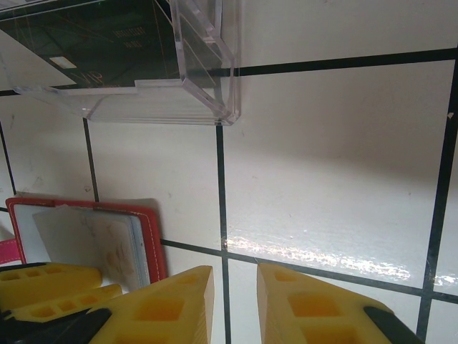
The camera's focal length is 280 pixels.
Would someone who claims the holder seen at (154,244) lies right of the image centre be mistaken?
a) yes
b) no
a)
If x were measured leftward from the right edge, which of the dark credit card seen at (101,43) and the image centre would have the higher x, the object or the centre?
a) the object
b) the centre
a)
